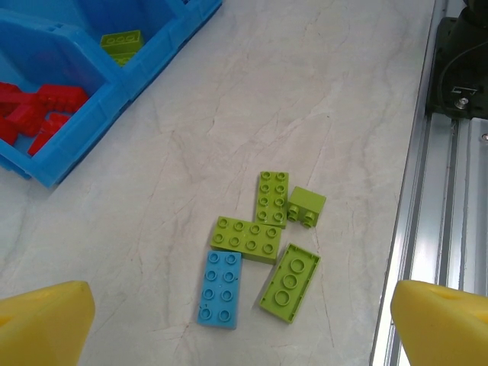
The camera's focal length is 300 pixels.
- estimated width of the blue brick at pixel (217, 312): 3.2 cm
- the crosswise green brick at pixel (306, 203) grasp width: 3.1 cm
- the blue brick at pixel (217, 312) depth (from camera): 25.1 cm
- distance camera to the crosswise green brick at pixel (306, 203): 28.2 cm
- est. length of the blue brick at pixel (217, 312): 6.3 cm
